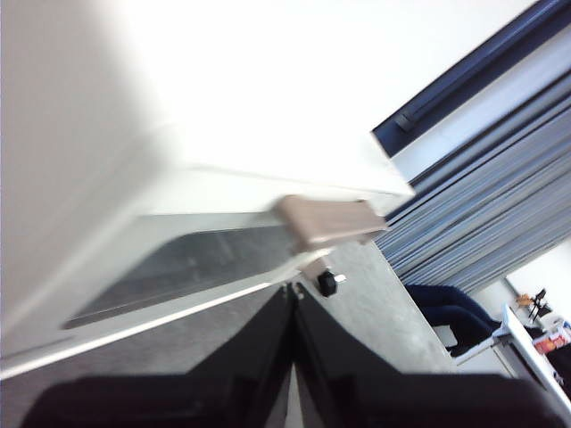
To line the gripper up with the bar handle at <326, 222>, it needs to move 1.7 cm to the right.
The forward offset of the bar handle at <326, 222> from the gripper's fingertips along the tool axis is 9.5 cm.
